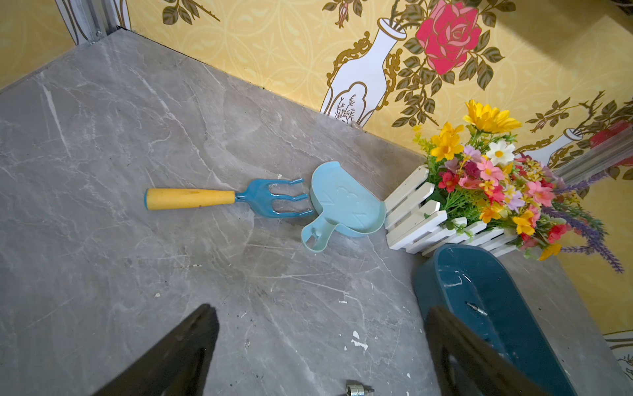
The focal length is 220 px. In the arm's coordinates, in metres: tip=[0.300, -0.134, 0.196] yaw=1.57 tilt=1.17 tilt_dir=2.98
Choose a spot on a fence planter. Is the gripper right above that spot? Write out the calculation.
Fence planter: at (414, 213)
Spot straight below the gripper: (253, 354)
Gap right in the image: about 0.205 m
Gap up in the image: about 0.170 m
Image right, in the arm's axes = (cos(yaw), sin(yaw)) = (cos(1.57), sin(1.57)) = (0.001, 1.000)
Image up, in the arm's axes = (-sin(yaw), cos(yaw)) = (-1.000, 0.001)
Move = gap right * image right + gap up * image up = 0.205 * (0.001, 1.000) + 0.170 * (-1.000, 0.001) = (-0.170, 0.205) m
Goal = tip + move = (0.300, -0.134) + (-0.170, 0.205) = (0.130, 0.071) m
Length of the move = sqrt((-0.170)^2 + 0.205^2) = 0.266 m
Lined up (within 0.02 m)? 0.266 >= 0.02, so no
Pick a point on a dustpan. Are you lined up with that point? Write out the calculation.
Dustpan: at (346, 205)
Spot straight below the gripper: (253, 354)
Gap right in the image: about 0.128 m
Gap up in the image: about 0.213 m
Image right, in the arm's axes = (cos(yaw), sin(yaw)) = (cos(1.57), sin(1.57)) = (0.001, 1.000)
Image up, in the arm's axes = (-sin(yaw), cos(yaw)) = (-1.000, 0.001)
Move = gap right * image right + gap up * image up = 0.128 * (0.001, 1.000) + 0.213 * (-1.000, 0.001) = (-0.213, 0.128) m
Goal = tip + move = (0.300, -0.134) + (-0.213, 0.128) = (0.087, -0.006) m
Length of the move = sqrt((-0.213)^2 + 0.128^2) = 0.249 m
Lined up (within 0.02 m)? 0.249 >= 0.02, so no
